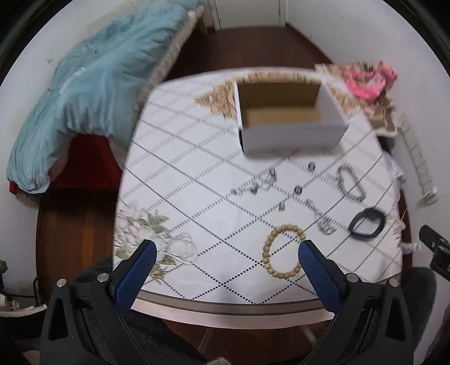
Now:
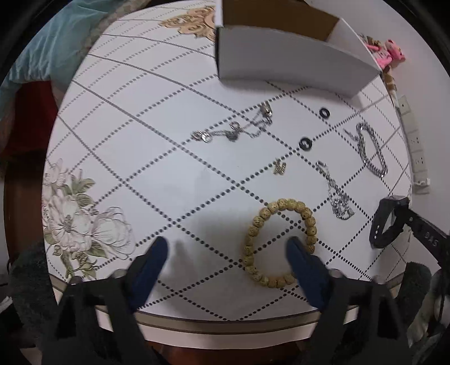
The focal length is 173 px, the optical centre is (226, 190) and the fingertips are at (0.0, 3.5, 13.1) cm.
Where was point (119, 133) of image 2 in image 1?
[184, 188]
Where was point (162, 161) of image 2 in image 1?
[214, 207]
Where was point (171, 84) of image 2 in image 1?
[214, 158]
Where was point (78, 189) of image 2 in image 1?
[154, 222]
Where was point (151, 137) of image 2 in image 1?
[205, 192]
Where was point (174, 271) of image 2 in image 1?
[221, 270]
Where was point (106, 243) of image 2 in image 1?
[176, 255]
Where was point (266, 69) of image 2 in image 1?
[271, 146]
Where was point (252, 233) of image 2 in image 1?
[267, 244]
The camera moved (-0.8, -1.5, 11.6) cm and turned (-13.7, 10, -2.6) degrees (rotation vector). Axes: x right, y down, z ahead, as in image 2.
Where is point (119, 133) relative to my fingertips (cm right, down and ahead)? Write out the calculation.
In image 1: (184, 188)
Lens distortion: too large to triangulate
Depth ≈ 14.6 cm
Right of the camera ≈ -11.1 cm
Down from the camera ≈ -6.0 cm
From the fingertips = (right, down, depth) - fingertips = (-11.1, -6.0, 14.6) - (0.0, 3.5, 13.1) = (-11.1, -9.5, 1.5) cm
Between the fingers? no
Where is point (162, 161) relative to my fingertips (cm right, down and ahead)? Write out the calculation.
In image 1: (214, 207)
Lens distortion: too large to triangulate
Depth ≈ 14.5 cm
Right of the camera ≈ -5.6 cm
Down from the camera ≈ -2.6 cm
From the fingertips = (right, down, depth) - fingertips = (-5.6, -2.6, 14.5) - (0.0, 3.5, 13.1) = (-5.6, -6.1, 1.4) cm
Between the fingers? no
